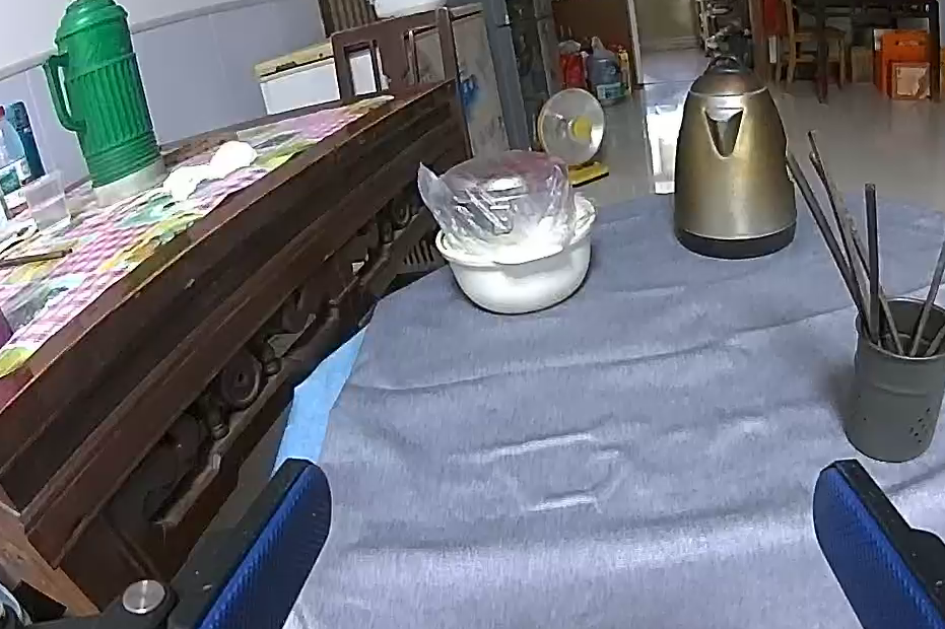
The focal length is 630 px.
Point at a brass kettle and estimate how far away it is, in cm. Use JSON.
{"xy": [734, 165], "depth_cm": 66.9}
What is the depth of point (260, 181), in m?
0.615
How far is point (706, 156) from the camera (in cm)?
67.8
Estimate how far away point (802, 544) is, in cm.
35.9
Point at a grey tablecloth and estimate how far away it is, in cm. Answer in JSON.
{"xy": [620, 510], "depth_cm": 41.7}
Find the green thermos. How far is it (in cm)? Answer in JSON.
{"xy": [103, 94], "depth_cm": 66.1}
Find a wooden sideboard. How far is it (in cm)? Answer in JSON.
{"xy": [163, 328], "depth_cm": 43.2}
